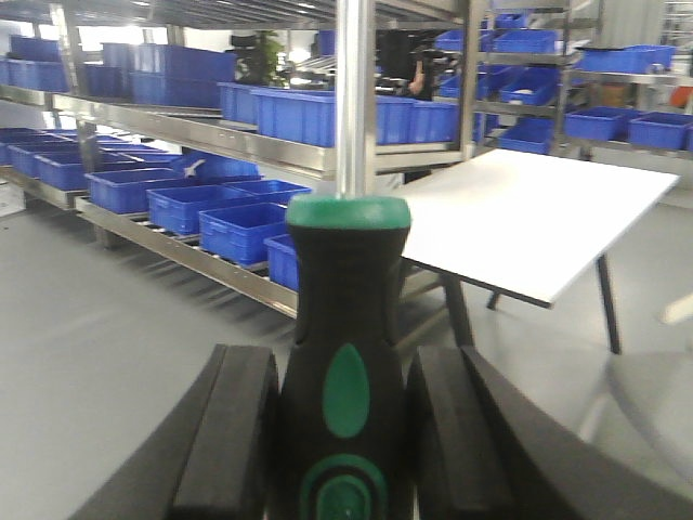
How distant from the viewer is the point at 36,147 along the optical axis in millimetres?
3626

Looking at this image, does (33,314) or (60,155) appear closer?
(33,314)

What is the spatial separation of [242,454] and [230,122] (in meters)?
2.206

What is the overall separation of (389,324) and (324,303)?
14 mm

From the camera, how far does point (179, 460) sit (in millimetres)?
74

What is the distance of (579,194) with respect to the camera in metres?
1.736

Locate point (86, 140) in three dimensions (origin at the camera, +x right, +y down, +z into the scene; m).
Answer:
(-1.407, -0.558, 2.930)

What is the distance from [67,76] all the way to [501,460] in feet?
10.675

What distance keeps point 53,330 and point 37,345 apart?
0.112 m

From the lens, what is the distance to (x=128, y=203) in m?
2.727

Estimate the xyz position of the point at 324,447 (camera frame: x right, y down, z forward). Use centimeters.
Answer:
(-0.4, 3.8, 9.9)

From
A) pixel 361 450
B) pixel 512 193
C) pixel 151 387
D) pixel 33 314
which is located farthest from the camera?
pixel 33 314

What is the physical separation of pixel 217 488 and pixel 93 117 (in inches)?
107.89

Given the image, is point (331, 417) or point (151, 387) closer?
point (331, 417)

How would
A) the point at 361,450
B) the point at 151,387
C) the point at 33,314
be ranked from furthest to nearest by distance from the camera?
the point at 33,314, the point at 151,387, the point at 361,450

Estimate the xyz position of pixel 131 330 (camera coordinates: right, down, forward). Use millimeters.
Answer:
(-943, 389, 2378)

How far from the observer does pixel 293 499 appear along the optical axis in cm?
9.9

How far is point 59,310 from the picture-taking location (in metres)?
2.556

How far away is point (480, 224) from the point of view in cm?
148.0

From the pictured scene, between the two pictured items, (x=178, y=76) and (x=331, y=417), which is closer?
(x=331, y=417)

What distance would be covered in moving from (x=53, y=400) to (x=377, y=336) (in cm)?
218.0

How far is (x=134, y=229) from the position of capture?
257.6 centimetres

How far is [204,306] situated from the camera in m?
2.581
